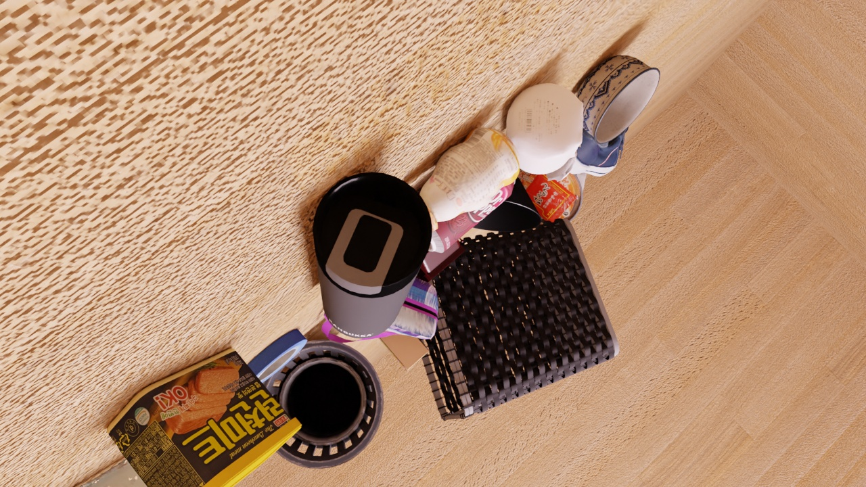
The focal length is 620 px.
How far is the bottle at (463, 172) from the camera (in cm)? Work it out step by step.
Edges: (427, 207), (512, 143)
Actual size across the view ≈ 9.9 cm
Size in the image = √((512 − 427)² + (207 − 143)²) = 106 px
Distance = focal length × actual size ÷ size in the image = 620 × 9.9 ÷ 106 = 57.9 cm
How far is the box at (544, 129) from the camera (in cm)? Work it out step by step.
Edges: (546, 83), (546, 174)
Actual size across the view ≈ 9.8 cm
Size in the image = 174 − 83 = 91 px
Distance = focal length × actual size ÷ size in the image = 620 × 9.8 ÷ 91 = 66.8 cm
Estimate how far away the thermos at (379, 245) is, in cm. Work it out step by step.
Edges: (370, 172), (370, 337)
Actual size across the view ≈ 14.3 cm
Size in the image = 337 − 172 = 165 px
Distance = focal length × actual size ÷ size in the image = 620 × 14.3 ÷ 165 = 53.7 cm
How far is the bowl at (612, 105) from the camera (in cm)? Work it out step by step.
Edges: (657, 68), (596, 142)
Actual size across the view ≈ 12.4 cm
Size in the image = √((657 − 596)² + (142 − 68)²) = 96 px
Distance = focal length × actual size ÷ size in the image = 620 × 12.4 ÷ 96 = 80.1 cm
